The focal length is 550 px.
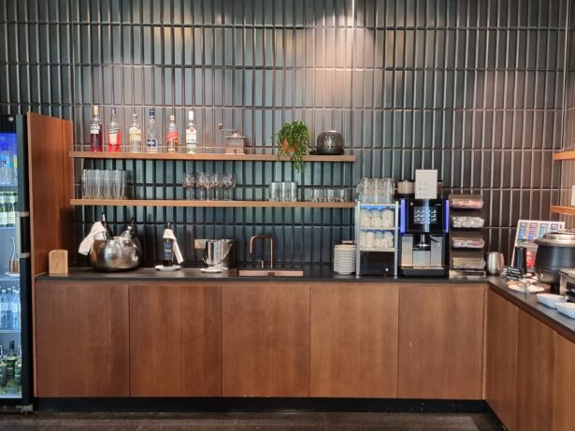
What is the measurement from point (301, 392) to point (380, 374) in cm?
56

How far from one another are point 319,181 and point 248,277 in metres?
1.01

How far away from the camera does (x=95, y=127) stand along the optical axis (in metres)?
4.17

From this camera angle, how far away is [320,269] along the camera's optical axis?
4.10 m

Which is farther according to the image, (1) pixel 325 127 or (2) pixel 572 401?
(1) pixel 325 127

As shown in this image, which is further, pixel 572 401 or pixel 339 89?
pixel 339 89

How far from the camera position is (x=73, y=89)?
4336 mm

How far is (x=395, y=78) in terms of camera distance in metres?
4.23

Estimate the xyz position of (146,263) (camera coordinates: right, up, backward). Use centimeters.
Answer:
(-109, -37, -435)

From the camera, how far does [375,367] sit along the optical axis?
376 centimetres

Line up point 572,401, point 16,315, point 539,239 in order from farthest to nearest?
point 16,315
point 539,239
point 572,401

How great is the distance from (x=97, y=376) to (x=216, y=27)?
2.67 meters

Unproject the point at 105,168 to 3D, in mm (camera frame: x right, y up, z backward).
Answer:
(-1405, 362, -4360)

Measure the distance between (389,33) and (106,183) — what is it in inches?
94.6

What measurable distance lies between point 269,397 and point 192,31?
9.08 feet

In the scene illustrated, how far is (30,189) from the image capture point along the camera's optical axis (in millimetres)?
3772

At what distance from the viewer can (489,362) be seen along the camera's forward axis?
3.61 metres

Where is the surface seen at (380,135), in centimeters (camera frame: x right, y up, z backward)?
(72, 62, -426)

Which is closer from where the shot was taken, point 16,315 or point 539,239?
point 539,239

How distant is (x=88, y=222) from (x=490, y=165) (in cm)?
317

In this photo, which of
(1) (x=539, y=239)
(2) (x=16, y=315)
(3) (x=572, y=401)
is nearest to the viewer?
(3) (x=572, y=401)

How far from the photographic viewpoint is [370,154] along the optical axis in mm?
4271

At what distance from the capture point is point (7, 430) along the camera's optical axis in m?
3.62
